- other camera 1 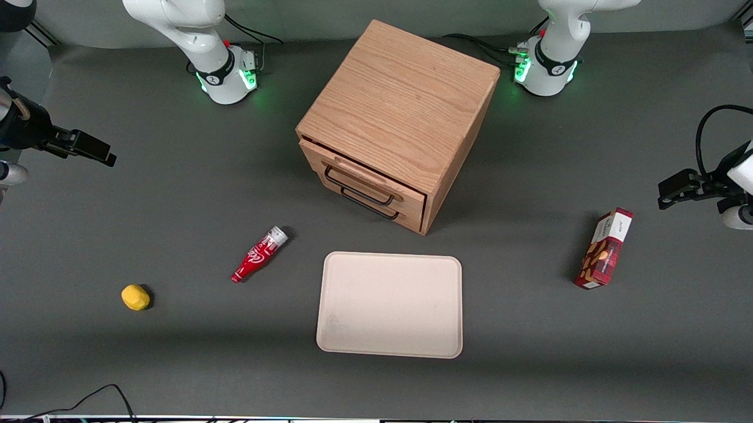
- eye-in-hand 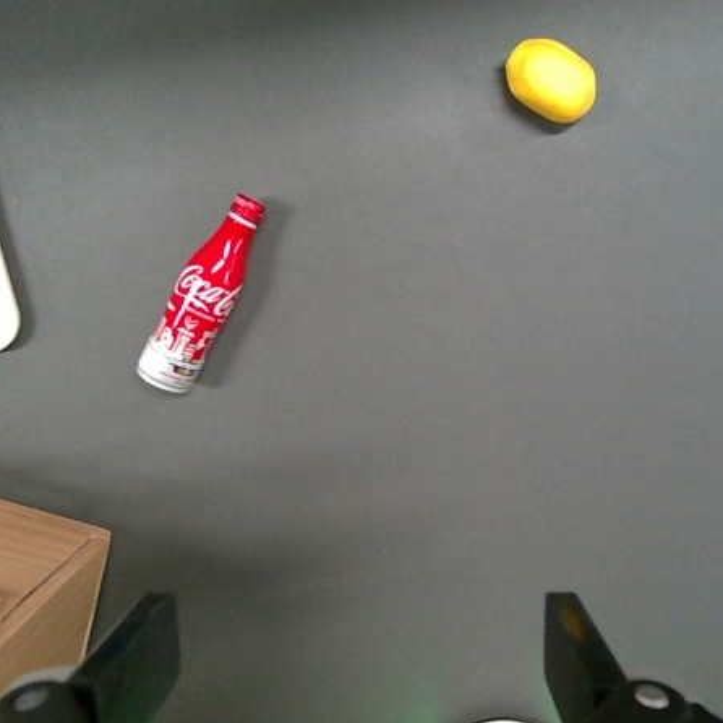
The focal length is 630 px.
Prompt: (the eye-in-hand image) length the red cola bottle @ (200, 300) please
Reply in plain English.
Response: About 0.20 metres, I think.

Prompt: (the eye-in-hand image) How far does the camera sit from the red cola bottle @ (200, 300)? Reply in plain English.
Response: The camera is 0.57 metres from the red cola bottle @ (200, 300).

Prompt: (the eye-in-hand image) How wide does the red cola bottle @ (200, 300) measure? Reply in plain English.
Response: 0.05 metres, roughly.

